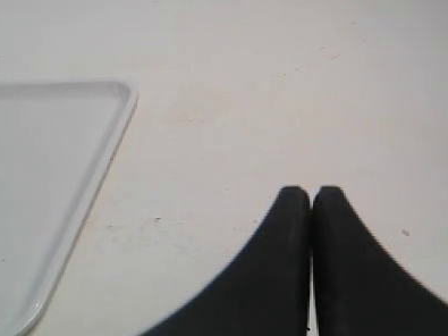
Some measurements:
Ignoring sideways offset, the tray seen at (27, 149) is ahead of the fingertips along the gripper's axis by 29 cm.
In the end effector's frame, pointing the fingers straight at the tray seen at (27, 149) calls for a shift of 21 cm left and 11 cm down.
